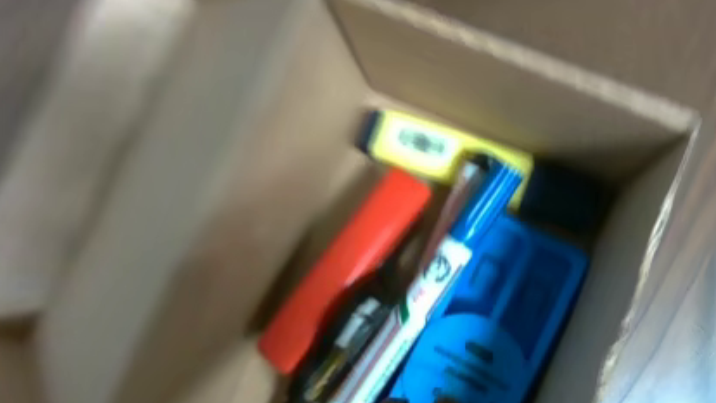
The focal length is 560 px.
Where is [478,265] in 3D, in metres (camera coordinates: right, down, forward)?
(0.054, 0.028, 0.245)

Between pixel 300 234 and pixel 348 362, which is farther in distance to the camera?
pixel 300 234

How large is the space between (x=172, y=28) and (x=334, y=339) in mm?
178

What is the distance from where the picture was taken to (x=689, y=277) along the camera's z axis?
0.809 feet

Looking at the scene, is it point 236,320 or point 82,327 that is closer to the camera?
point 82,327

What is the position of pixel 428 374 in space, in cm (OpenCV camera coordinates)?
(3.0, 7.4, 23.4)

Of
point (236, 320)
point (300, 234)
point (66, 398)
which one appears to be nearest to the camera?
point (66, 398)

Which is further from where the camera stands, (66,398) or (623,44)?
(623,44)

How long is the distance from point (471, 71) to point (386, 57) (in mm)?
43

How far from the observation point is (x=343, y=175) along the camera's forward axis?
289mm

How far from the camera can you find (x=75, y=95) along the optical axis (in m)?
0.287

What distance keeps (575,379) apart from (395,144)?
0.134 meters

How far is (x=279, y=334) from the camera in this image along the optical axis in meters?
0.240

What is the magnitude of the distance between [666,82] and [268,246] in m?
0.207

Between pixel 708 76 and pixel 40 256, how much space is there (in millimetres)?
342

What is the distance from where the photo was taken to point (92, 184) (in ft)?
0.974

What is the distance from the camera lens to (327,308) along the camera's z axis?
24.0cm

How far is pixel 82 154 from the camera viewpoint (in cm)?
29.3

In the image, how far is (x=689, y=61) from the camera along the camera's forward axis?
0.264 metres

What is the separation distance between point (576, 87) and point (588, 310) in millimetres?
85

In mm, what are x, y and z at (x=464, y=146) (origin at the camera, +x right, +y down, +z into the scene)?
(50, -25, 258)

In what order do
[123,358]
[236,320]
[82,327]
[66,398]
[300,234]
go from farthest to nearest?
1. [300,234]
2. [236,320]
3. [82,327]
4. [66,398]
5. [123,358]

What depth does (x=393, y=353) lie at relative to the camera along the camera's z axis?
0.758 ft
